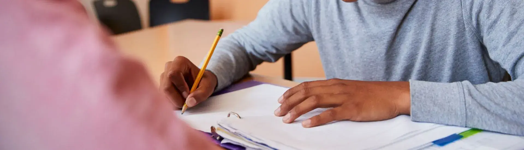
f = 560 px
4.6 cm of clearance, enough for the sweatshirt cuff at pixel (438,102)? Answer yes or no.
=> No
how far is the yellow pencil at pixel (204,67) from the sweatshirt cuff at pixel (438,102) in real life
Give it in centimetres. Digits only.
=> 39.5
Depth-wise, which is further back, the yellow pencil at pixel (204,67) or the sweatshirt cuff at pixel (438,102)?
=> yellow pencil
